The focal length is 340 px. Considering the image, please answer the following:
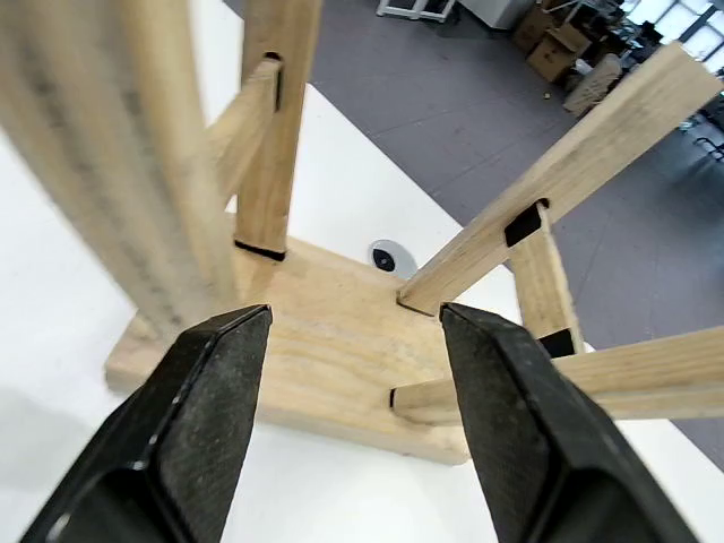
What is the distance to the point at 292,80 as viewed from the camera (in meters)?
0.17

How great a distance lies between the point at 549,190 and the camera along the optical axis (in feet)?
0.62

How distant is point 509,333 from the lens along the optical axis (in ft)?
0.23

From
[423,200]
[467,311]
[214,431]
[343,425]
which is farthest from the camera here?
[423,200]

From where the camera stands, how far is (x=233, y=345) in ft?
0.25

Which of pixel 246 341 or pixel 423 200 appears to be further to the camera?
pixel 423 200

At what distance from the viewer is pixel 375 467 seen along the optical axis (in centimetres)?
22.8

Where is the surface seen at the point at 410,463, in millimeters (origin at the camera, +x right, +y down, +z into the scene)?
(36, 117, 239)

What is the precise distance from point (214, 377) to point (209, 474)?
0.058 feet

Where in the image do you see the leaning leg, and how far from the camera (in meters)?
[567,170], 0.181 meters

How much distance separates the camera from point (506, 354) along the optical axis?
0.07 metres

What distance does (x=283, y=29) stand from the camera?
6.22 inches

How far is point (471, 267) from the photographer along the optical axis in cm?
23.9

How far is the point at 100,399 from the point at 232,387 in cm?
14.4

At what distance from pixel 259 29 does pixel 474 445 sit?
0.621ft

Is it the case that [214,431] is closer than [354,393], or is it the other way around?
[214,431]

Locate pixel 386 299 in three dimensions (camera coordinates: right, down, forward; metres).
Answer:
(0.023, 0.004, 0.275)

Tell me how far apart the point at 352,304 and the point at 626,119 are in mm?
186
